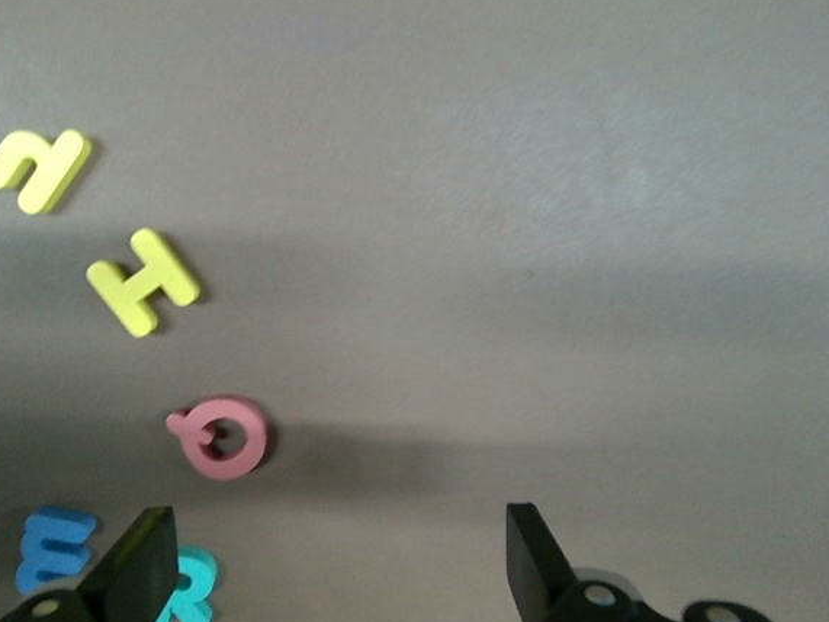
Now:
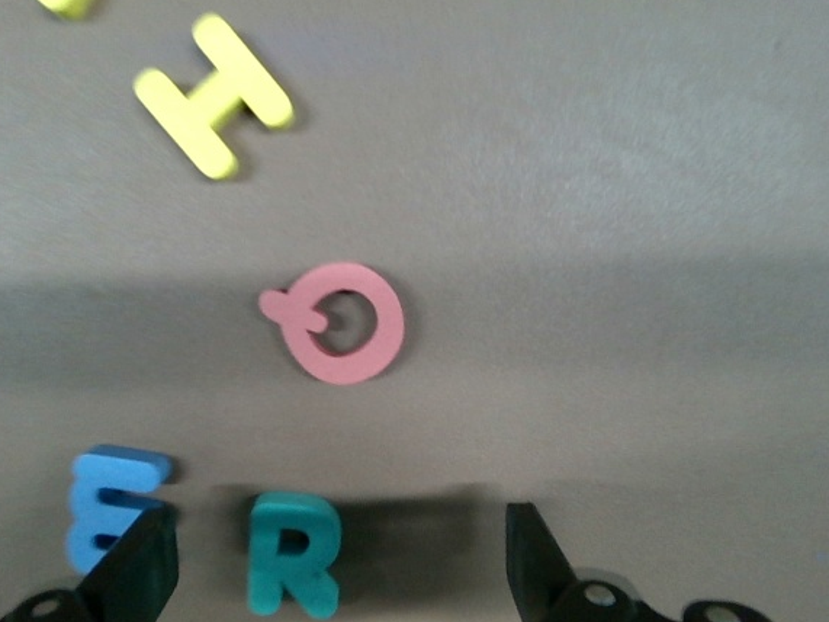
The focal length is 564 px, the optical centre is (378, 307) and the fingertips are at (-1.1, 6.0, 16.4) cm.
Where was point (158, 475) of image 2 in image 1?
[87, 531]
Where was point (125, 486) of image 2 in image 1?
[62, 537]
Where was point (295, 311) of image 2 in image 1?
[190, 429]
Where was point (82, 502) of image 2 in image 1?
[29, 548]
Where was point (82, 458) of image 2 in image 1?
[30, 518]
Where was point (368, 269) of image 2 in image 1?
[244, 404]
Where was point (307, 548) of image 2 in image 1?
[190, 586]
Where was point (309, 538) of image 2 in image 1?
[192, 579]
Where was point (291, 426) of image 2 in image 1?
[185, 503]
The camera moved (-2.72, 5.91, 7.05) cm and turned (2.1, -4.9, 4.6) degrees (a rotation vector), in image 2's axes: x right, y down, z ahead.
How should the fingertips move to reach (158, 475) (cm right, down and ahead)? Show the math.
In image 1: (87, 531)
Lens distortion: small
Corrected for the turn = (87, 531) rotated by (-2.1, 4.9, -4.6) degrees = (161, 567)
Disparity in y = 567 − 475 = 92 px
Pixels from centre = 567 − 307 = 260 px
Depth = (focal length × move down − pixels from centre × move ahead) ÷ disparity = (564 × 5.91 − 260 × 7.05) ÷ 92 = (3333.24 − 1833) ÷ 92 = 1500.24 ÷ 92 = 16.3 cm
Right of the camera = (x − centre x) × depth ÷ focal length = (158 − 378) × 16.3 ÷ 564 = -6.4 cm
Down from the camera = (y − centre y) × depth ÷ focal length = (475 − 307) × 16.3 ÷ 564 = 4.9 cm
Offset = (right, down, depth) − fingertips = (-6.4, 4.9, 16.3) − (-1.1, 6.0, 16.4) = (-5.3, -1.1, -0.1) cm
Between the fingers? no
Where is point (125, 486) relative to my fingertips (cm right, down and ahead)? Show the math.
In image 1: (62, 537)
Lens distortion: small
Corrected for the turn = (62, 537) rotated by (-2.1, 4.9, -4.6) degrees = (138, 574)
Disparity in y = 574 − 486 = 88 px
Pixels from centre = 574 − 307 = 267 px
Depth = (focal length × move down − pixels from centre × move ahead) ÷ disparity = (564 × 5.91 − 267 × 7.05) ÷ 88 = (3333.24 − 1882.35) ÷ 88 = 1450.89 ÷ 88 = 16.5 cm
Right of the camera = (x − centre x) × depth ÷ focal length = (125 − 378) × 16.5 ÷ 564 = -7.4 cm
Down from the camera = (y − centre y) × depth ÷ focal length = (486 − 307) × 16.5 ÷ 564 = 5.2 cm
Offset = (right, down, depth) − fingertips = (-7.4, 5.2, 16.5) − (-1.1, 6.0, 16.4) = (-6.3, -0.8, 0.1) cm
Between the fingers? no
